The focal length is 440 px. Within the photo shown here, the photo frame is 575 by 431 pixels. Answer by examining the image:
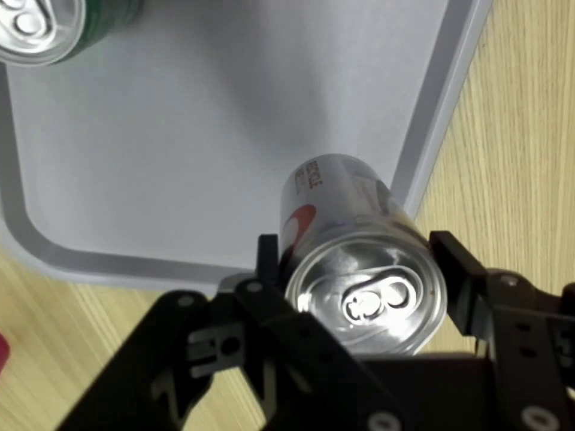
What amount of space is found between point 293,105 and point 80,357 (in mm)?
304

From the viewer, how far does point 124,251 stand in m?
0.34

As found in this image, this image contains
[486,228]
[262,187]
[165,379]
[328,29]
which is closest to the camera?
[165,379]

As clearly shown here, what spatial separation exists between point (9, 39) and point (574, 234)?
15.81 inches

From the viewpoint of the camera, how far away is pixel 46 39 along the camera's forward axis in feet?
0.56

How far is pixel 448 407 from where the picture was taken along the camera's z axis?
82 millimetres

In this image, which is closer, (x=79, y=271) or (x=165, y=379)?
(x=165, y=379)

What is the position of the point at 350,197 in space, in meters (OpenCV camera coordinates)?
(0.024, -0.007, 0.166)

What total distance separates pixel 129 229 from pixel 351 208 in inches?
9.00

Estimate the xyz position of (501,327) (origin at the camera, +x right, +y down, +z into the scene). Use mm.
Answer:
(46, 24, 95)

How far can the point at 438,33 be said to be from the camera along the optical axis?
0.28 meters

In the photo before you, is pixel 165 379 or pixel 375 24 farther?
pixel 375 24

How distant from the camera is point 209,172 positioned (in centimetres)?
31.5

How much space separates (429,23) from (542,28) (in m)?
0.07

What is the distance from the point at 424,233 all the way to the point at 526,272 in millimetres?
103

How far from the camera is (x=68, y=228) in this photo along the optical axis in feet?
1.08

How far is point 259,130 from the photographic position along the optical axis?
30.1 centimetres

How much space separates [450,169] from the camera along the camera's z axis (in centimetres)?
32.7

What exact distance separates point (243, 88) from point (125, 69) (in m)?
0.08

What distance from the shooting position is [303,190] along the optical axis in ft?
0.61

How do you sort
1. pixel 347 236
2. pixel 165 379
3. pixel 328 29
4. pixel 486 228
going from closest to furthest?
1. pixel 165 379
2. pixel 347 236
3. pixel 328 29
4. pixel 486 228

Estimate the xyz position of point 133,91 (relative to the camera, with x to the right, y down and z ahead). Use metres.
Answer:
(-0.101, -0.081, 0.283)

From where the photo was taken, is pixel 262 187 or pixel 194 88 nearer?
pixel 194 88
